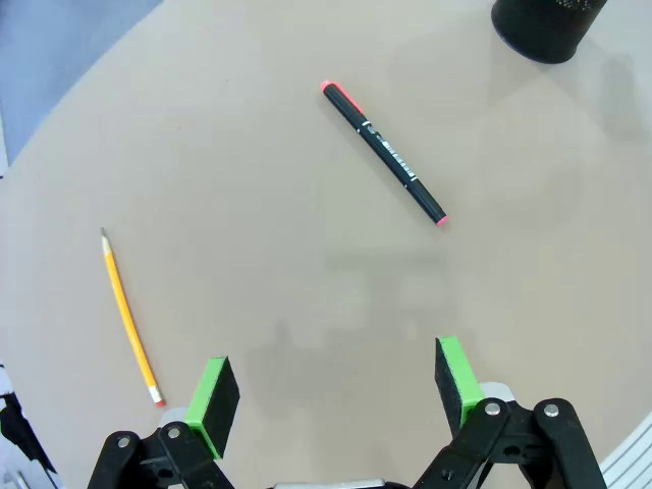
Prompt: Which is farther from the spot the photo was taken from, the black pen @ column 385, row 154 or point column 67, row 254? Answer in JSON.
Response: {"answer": "point column 67, row 254"}

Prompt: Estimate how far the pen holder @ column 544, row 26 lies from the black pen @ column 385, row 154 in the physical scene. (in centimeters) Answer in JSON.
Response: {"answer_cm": 16.0}

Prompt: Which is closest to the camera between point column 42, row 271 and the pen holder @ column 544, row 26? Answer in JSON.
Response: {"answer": "pen holder @ column 544, row 26"}

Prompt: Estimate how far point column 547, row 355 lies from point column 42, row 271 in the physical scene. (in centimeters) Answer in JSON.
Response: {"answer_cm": 45.8}

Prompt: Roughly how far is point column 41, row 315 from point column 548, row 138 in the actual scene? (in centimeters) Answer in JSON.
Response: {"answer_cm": 48.8}

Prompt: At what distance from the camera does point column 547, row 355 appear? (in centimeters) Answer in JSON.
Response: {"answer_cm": 22.3}

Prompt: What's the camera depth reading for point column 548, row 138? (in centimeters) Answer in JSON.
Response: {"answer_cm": 23.6}

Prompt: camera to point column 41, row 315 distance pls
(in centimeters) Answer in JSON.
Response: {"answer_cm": 29.3}

